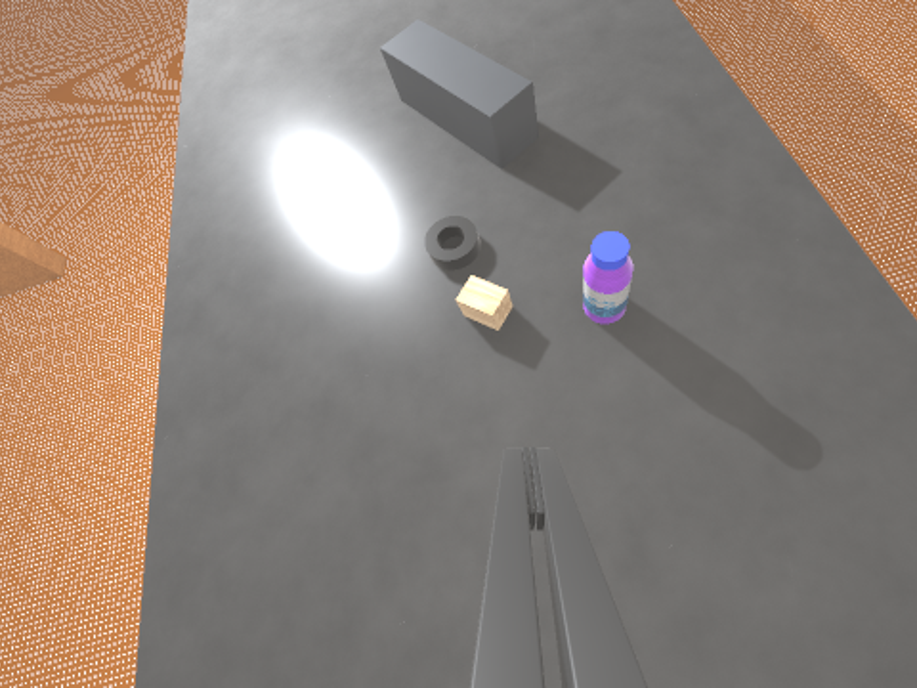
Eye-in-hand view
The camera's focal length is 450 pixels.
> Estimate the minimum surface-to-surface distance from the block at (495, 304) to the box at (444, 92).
Roughly 17.2 cm
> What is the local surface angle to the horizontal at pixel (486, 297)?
Roughly 0 degrees
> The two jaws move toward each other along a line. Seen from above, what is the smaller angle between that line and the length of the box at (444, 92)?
Roughly 46 degrees
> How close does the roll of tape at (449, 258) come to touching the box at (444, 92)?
Roughly 9.2 cm
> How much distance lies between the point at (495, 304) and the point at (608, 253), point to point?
Roughly 12.4 cm
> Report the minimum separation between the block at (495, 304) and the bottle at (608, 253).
Roughly 7.3 cm
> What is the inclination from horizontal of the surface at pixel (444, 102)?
Roughly 89 degrees
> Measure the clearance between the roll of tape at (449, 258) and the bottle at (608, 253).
Roughly 13.2 cm
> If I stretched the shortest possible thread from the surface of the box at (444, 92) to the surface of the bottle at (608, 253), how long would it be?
Roughly 20.3 cm
